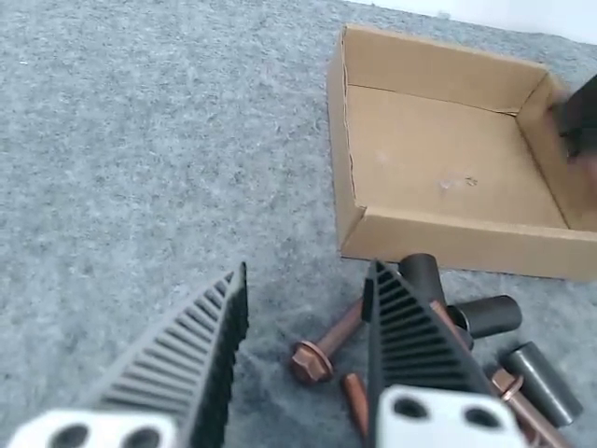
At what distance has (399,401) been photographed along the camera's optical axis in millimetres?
76

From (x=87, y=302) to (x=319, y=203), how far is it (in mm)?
122

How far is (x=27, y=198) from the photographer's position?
0.197m

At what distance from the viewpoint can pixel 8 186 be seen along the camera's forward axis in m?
0.199

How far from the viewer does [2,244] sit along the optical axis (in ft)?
0.595

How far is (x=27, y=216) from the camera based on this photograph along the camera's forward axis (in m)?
0.192

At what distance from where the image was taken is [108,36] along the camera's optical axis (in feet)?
0.922

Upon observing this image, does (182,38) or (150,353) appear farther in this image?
(182,38)

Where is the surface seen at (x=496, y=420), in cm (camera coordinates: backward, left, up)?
(-7.3, -3.5, -3.4)

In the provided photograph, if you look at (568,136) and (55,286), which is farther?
(568,136)

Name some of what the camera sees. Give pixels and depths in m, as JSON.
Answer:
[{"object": "grey carpet", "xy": [140, 140], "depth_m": 0.232}]

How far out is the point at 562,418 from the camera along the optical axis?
17.5cm

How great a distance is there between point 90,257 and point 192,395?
12.8 cm

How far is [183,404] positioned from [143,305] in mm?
108

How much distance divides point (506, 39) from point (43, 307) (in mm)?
426

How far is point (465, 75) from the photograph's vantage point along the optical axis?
0.288 metres

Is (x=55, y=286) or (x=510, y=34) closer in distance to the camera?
(x=55, y=286)

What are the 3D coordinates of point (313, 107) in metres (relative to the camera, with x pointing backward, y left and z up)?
(-0.280, -0.010, 0.078)
